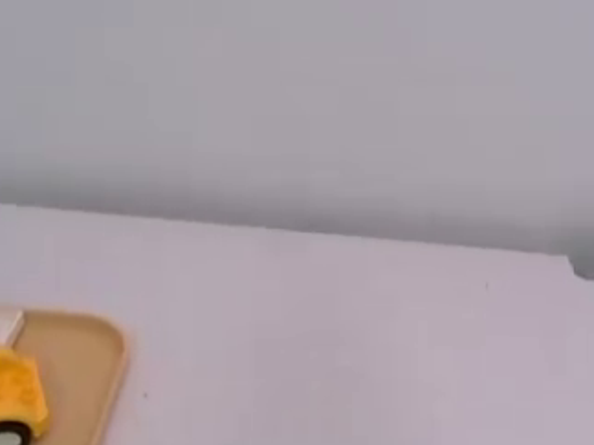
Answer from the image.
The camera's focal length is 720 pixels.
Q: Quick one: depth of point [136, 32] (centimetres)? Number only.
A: 52.6
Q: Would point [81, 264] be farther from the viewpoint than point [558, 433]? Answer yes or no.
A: Yes.
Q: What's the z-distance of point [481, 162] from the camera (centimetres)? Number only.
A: 56.4
